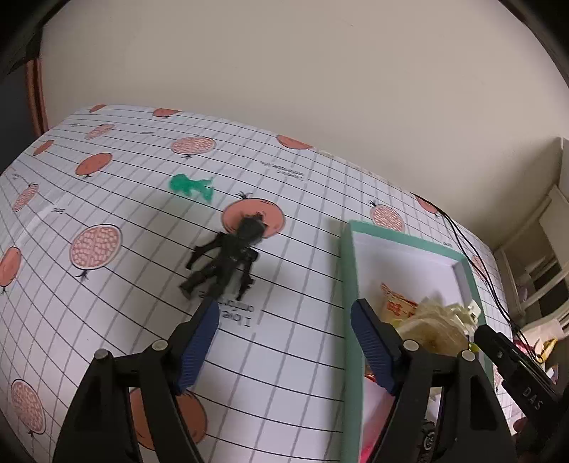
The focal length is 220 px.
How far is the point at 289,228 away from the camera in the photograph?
0.249 metres

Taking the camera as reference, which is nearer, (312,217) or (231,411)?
(231,411)

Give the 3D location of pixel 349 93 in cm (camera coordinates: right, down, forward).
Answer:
(11.5, -26.1, 29.2)

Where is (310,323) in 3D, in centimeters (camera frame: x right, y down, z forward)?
(2.6, 6.8, 18.6)

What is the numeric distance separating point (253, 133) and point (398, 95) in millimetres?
274

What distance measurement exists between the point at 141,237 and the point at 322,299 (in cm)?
19.4

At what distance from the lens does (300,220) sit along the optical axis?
260 mm

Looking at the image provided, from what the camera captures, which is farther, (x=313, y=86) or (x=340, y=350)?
(x=313, y=86)

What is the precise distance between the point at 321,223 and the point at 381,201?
0.147m

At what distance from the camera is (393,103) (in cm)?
28.6

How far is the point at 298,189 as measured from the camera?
297 millimetres

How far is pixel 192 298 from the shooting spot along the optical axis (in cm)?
17.3

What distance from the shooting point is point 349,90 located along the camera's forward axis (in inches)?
11.35

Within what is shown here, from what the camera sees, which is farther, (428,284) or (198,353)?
(428,284)

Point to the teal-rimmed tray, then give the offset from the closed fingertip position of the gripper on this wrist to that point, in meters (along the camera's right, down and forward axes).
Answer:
(350, 285), offset (0.065, 0.001, 0.068)

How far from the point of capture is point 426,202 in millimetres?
389

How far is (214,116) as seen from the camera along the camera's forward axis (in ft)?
1.185

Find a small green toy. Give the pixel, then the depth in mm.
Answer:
[190,185], 248 mm

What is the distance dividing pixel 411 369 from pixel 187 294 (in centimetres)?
15.7
